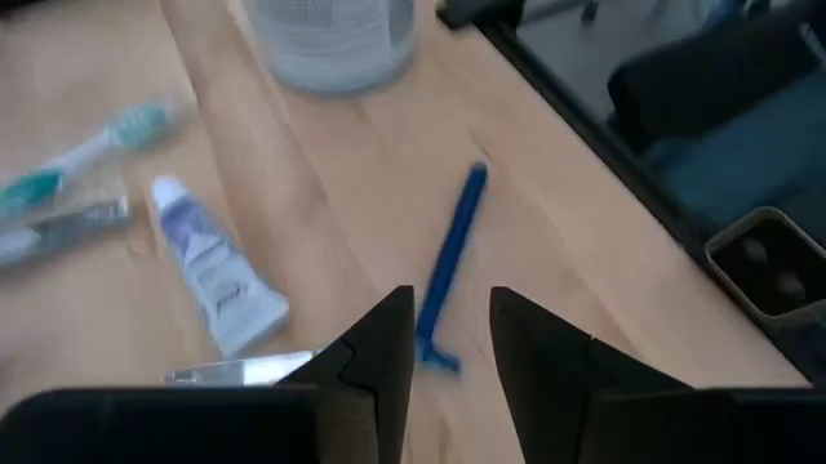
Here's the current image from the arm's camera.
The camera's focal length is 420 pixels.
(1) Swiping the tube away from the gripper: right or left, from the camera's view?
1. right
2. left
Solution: 2
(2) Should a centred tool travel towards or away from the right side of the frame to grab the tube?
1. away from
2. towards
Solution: 1
